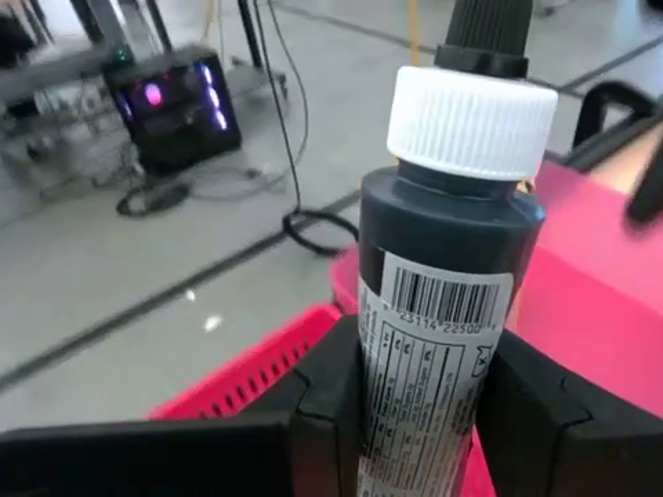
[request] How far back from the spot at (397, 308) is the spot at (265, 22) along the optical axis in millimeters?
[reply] 3755
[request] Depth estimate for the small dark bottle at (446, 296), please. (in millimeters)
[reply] 73
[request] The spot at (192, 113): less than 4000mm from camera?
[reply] yes
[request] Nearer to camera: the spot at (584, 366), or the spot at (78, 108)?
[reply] spot at (584, 366)
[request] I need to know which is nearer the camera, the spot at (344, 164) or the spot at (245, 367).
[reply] spot at (245, 367)
